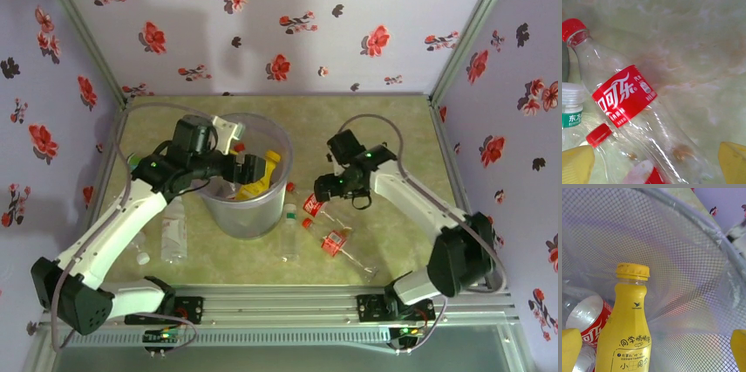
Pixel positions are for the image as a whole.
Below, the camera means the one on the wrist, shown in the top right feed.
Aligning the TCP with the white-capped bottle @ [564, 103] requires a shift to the left.
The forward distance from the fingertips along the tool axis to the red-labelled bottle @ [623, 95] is 0.065 m.
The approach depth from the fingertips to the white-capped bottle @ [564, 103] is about 0.086 m.
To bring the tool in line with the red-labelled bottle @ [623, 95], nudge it left.
